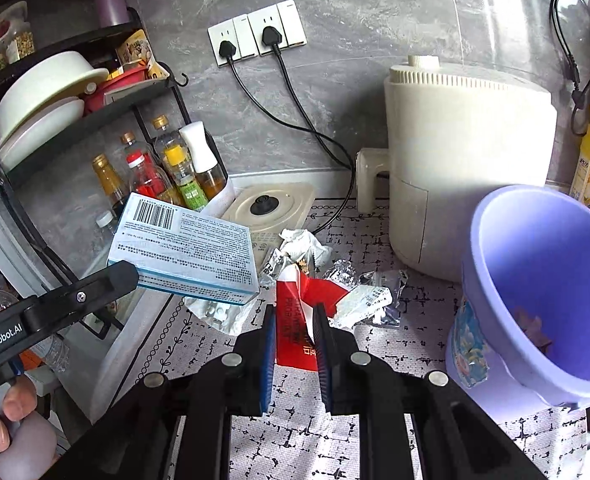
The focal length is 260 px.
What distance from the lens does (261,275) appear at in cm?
33.5

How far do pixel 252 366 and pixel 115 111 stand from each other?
17.66 inches

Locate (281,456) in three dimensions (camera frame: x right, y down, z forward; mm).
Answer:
(-13, 218, 193)

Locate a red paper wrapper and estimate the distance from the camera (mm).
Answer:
[293,322], 132 mm

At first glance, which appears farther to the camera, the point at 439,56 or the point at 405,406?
the point at 439,56

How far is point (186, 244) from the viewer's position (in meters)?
0.164

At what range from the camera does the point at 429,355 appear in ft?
0.786

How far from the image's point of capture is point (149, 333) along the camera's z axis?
35.0 centimetres

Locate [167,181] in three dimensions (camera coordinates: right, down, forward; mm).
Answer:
(-240, -112, 438)

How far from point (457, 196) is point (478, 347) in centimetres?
14.8

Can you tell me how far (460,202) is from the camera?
0.219m

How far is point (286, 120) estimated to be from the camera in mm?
456

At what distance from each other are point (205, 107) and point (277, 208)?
10.79 inches

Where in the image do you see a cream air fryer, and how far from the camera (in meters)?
[465, 158], 0.190 meters

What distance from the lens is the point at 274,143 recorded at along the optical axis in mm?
499

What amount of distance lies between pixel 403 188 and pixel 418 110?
95 millimetres

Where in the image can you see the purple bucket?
(545, 292)

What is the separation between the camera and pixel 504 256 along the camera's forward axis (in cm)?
19.9

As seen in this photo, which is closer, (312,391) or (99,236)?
(312,391)

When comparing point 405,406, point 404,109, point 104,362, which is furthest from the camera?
point 104,362
